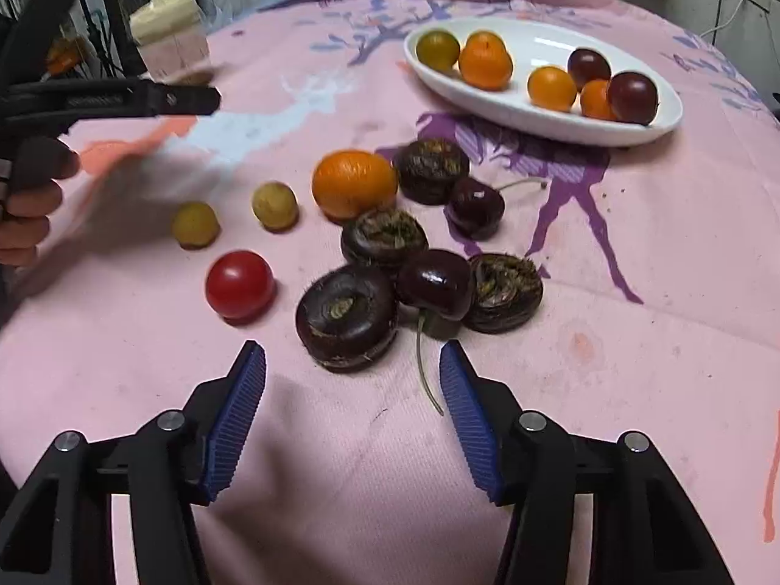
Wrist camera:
Weighing the white oval plate against the red tomato for camera distance, the nearer is the red tomato.
The physical width of the red tomato comes out to 3.2 centimeters.
